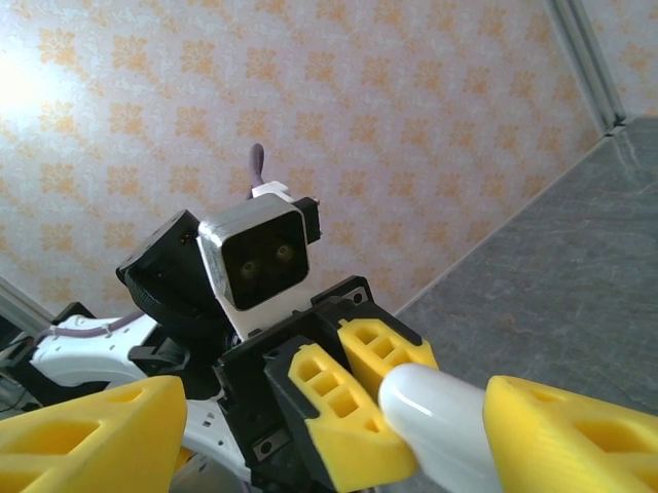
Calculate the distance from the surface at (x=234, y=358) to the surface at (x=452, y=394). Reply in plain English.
As the crow flies, the surface at (x=234, y=358) to the surface at (x=452, y=394) is 0.102 metres.
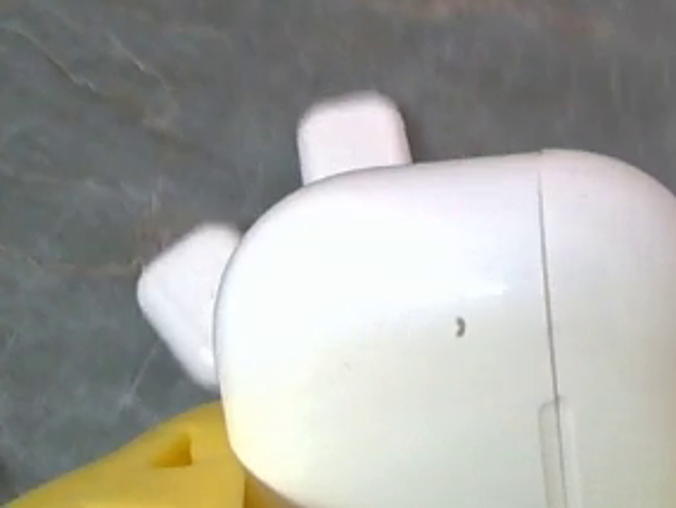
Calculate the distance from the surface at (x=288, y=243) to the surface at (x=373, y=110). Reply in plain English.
As the crow flies, the surface at (x=288, y=243) to the surface at (x=373, y=110) is 0.313 metres.
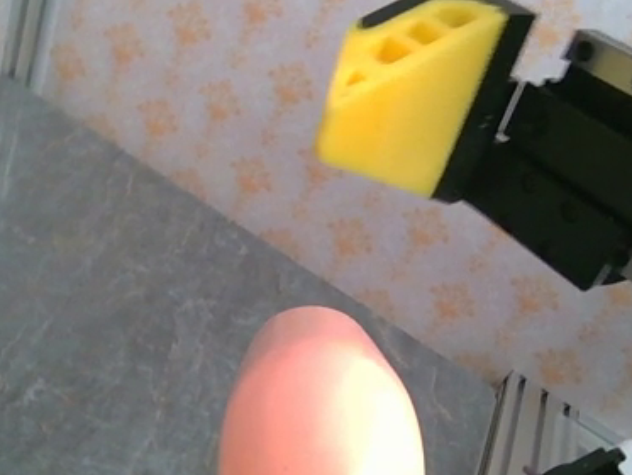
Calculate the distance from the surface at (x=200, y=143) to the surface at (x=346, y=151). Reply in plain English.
As the crow flies, the surface at (x=200, y=143) to the surface at (x=346, y=151) is 0.684 metres.
